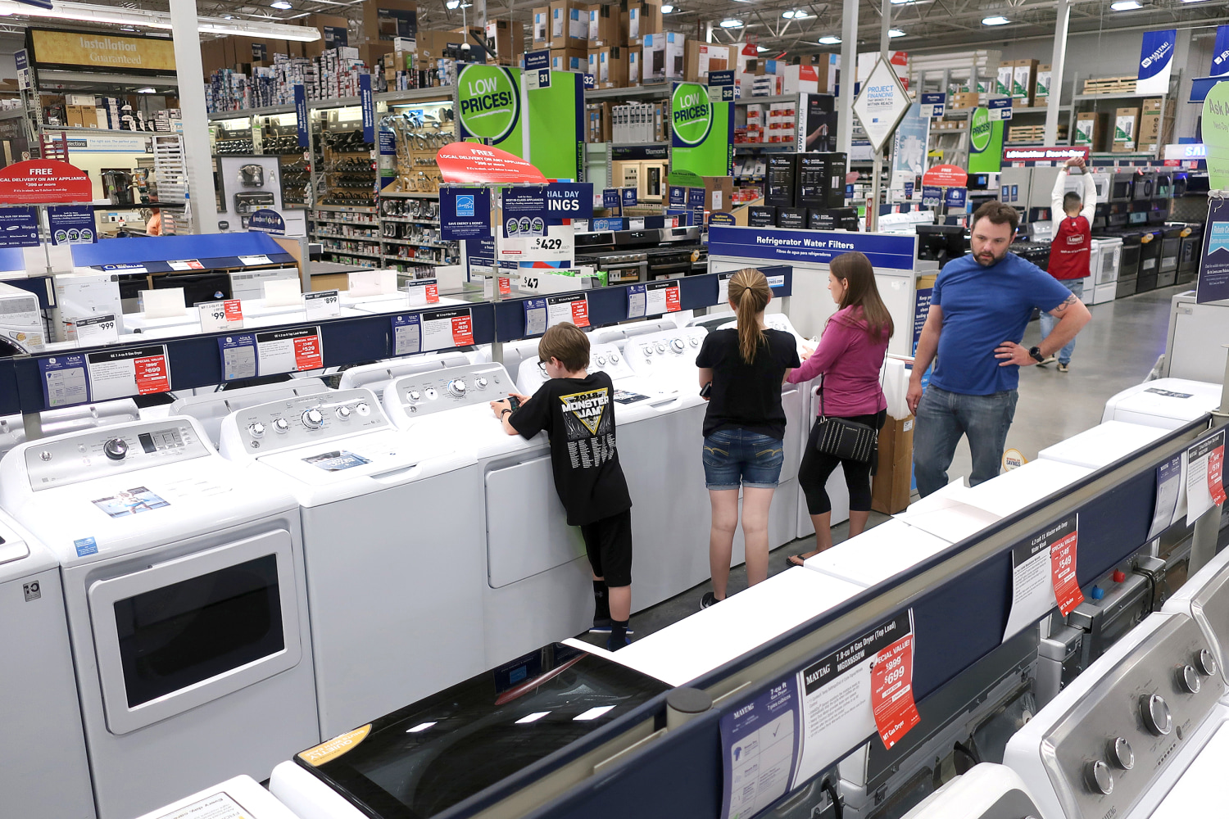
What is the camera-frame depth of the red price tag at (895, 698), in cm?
115.5
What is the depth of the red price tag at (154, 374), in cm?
298.8
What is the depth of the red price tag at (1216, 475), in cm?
200.0
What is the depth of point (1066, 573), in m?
1.47
